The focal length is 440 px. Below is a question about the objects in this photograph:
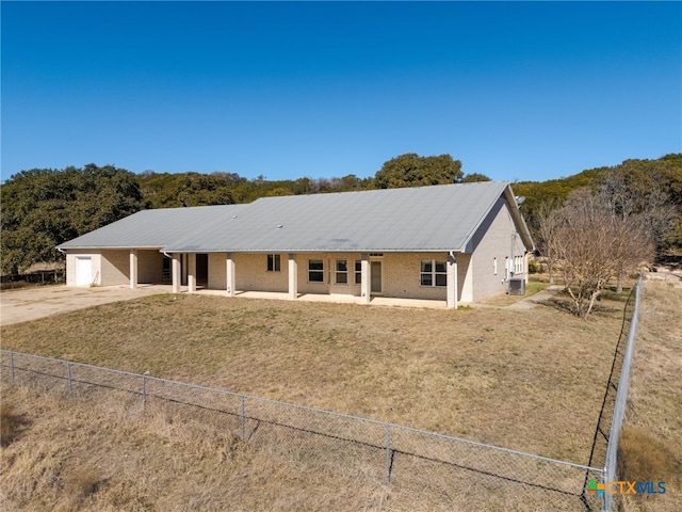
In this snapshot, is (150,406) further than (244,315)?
No

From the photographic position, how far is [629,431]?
812 cm

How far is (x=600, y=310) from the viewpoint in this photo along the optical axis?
20484mm

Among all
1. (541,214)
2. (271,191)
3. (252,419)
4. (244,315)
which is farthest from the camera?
(271,191)

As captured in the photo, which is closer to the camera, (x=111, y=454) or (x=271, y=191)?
(x=111, y=454)

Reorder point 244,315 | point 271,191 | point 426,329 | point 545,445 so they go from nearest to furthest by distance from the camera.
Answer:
point 545,445
point 426,329
point 244,315
point 271,191

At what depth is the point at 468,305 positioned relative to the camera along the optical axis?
20312mm

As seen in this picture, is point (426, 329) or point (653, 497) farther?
point (426, 329)

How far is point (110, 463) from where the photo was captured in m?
8.14

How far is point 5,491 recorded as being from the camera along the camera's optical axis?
7.51 meters

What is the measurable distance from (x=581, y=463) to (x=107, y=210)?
39427mm

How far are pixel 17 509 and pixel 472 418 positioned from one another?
808 cm

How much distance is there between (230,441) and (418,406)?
3.94 metres

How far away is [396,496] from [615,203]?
2046 inches

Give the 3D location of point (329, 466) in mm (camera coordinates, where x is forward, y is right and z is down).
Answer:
(7445, -188, 3528)

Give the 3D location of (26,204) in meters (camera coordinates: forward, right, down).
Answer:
(37.91, -26.88, -4.41)

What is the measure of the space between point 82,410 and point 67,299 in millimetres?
17517

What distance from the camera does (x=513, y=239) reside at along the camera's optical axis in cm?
2806

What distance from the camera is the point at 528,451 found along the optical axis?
24.8 ft

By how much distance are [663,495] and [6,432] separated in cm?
1206

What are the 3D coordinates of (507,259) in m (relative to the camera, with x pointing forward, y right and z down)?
(27.17, 10.20, 0.23)

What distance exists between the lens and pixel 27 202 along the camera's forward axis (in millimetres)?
37969

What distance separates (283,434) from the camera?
864 cm
